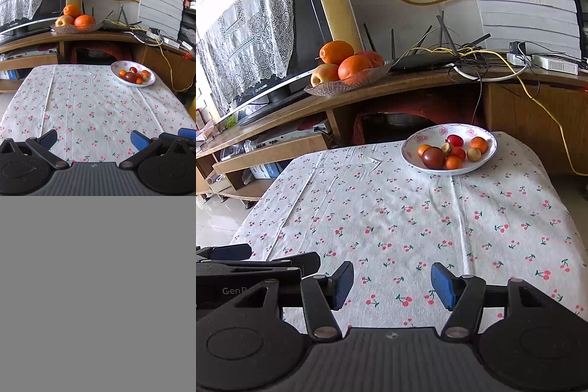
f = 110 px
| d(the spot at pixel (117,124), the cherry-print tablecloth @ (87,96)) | 12.5 centimetres |
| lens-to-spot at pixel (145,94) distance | 36.2 centimetres |
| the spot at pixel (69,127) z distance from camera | 24.4 centimetres |
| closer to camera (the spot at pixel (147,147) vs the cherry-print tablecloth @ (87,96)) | The spot at pixel (147,147) |
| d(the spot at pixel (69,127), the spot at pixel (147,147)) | 19.9 centimetres |
